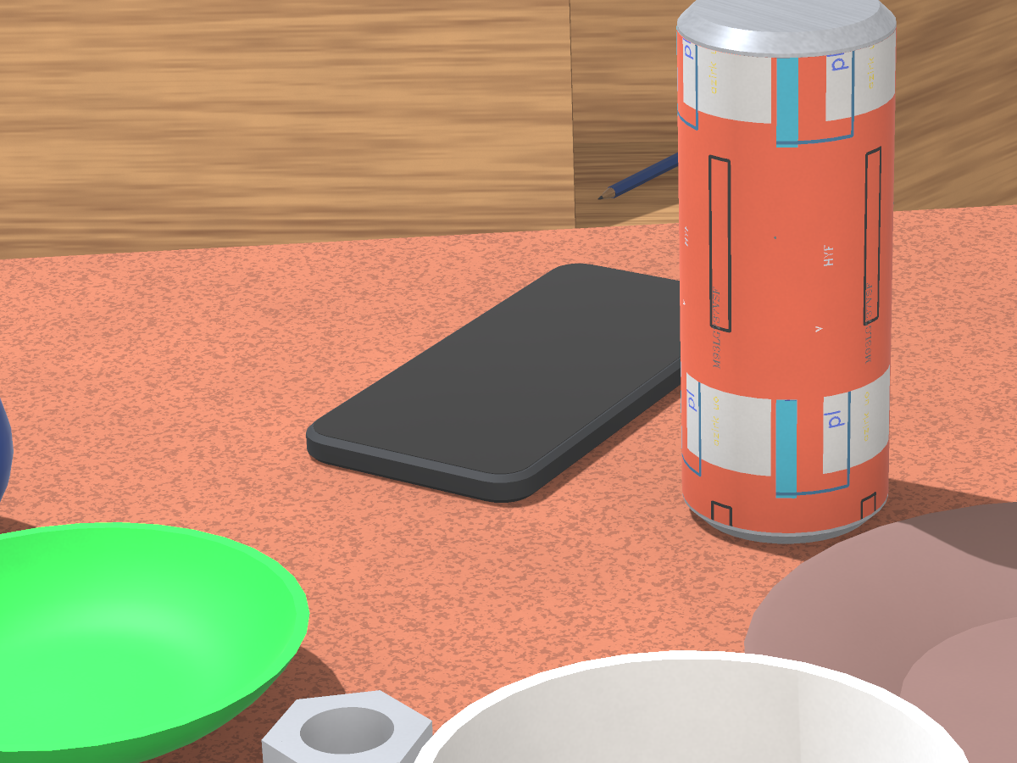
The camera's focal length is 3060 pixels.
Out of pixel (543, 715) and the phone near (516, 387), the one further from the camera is the phone near (516, 387).
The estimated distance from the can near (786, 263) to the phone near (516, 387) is 132 millimeters.
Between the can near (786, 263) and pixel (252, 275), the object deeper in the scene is pixel (252, 275).
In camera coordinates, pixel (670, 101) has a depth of 2249 millimeters.
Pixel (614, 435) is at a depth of 837 millimeters.
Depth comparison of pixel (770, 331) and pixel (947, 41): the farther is pixel (947, 41).
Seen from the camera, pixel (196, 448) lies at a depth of 838 millimeters.
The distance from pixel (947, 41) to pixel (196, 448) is 1007 millimeters.
